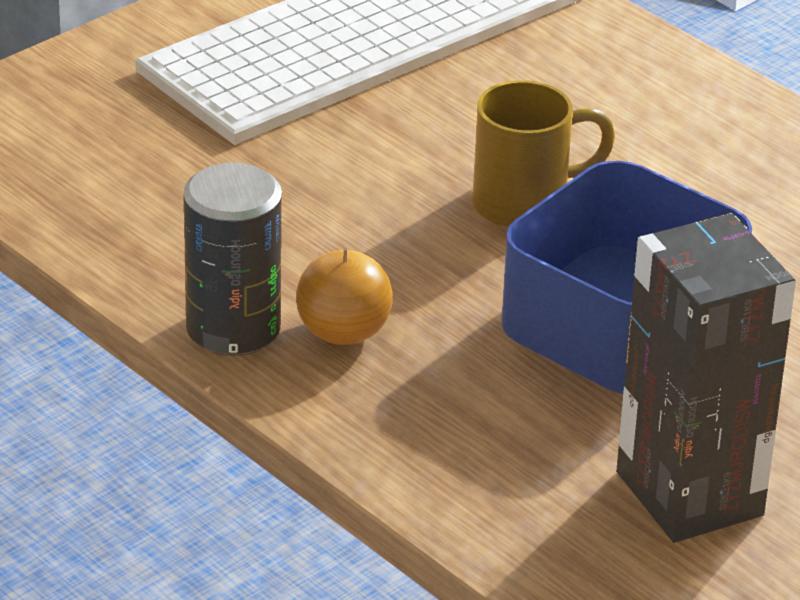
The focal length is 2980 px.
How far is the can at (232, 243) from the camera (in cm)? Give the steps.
Actual span ≈ 13.3 cm
Edges: (232, 163), (232, 355)
Apparent span = 355 - 163 = 192 px
Depth = focal length × actual span / apparent span = 2980 × 13.3 / 192 = 206.4 cm
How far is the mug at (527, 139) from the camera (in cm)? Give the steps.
Actual span ≈ 8.9 cm
Edges: (491, 87), (559, 187)
Apparent span = √((559 - 491)² + (187 - 87)²) = 121 px
Depth = focal length × actual span / apparent span = 2980 × 8.9 / 121 = 219.2 cm
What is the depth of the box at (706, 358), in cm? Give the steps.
Actual span ≈ 21.1 cm
Edges: (690, 537), (720, 216)
Apparent span = √((720 - 690)² + (537 - 216)²) = 322 px
Depth = focal length × actual span / apparent span = 2980 × 21.1 / 322 = 195.3 cm
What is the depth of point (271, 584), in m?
3.19
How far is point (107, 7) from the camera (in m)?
3.87
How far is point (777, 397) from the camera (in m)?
1.88
